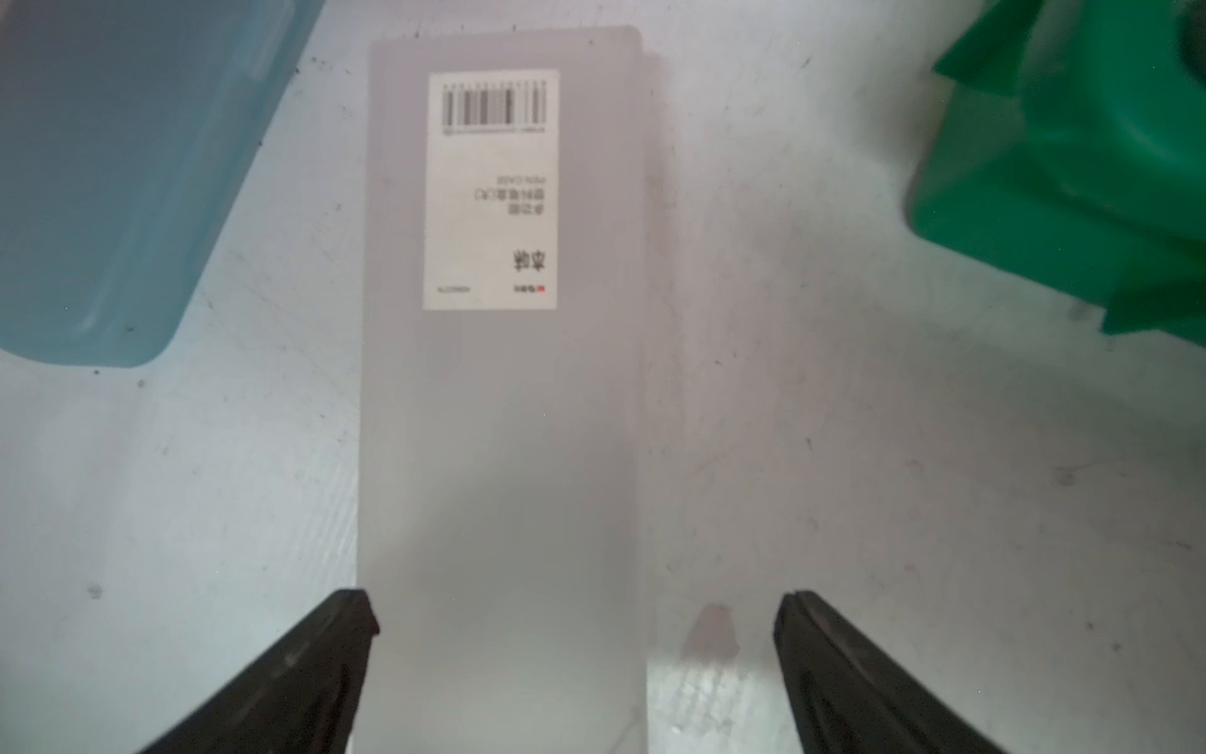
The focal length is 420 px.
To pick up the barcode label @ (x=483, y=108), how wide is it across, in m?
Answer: Approx. 0.013 meters.
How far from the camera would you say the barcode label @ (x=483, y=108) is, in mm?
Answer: Approx. 111 millimeters.
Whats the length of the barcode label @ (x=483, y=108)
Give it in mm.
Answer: Approx. 28 millimeters.
